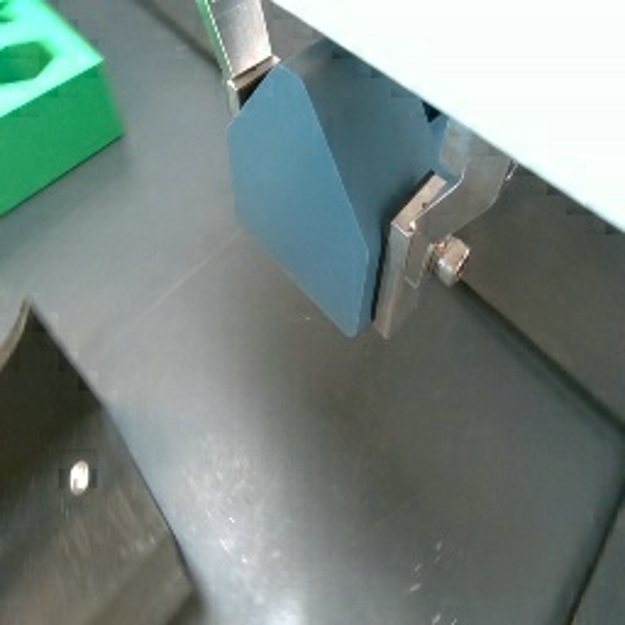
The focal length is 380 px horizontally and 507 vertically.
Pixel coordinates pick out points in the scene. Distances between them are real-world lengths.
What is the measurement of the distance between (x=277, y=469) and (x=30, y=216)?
241mm

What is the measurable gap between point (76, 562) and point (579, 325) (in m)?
0.280

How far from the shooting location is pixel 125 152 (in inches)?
12.59

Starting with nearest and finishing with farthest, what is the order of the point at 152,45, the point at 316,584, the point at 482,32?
the point at 482,32
the point at 316,584
the point at 152,45

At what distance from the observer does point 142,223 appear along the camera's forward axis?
28.4 centimetres

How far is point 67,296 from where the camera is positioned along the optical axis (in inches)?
9.99

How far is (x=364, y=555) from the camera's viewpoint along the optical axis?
186mm

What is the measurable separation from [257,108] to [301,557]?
0.504 ft

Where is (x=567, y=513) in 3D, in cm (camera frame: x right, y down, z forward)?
(13.5, 7.8, 19.5)

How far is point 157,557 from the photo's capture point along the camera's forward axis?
0.172m

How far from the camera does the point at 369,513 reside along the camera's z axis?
0.195 metres

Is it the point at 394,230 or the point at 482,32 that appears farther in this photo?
the point at 394,230

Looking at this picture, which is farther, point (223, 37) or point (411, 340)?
point (411, 340)

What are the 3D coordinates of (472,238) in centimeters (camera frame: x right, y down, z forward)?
(10.9, -3.6, 24.7)

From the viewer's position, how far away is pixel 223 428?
8.45 inches

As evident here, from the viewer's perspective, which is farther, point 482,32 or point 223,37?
point 223,37

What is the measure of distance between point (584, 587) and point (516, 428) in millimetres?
62

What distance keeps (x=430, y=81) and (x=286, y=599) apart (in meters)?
0.174

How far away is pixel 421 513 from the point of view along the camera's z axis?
0.195 m

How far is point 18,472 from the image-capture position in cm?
19.0

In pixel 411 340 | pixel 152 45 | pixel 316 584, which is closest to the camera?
pixel 316 584

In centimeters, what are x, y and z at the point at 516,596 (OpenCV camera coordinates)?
(10.0, 10.1, 17.9)

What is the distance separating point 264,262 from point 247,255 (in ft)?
0.044
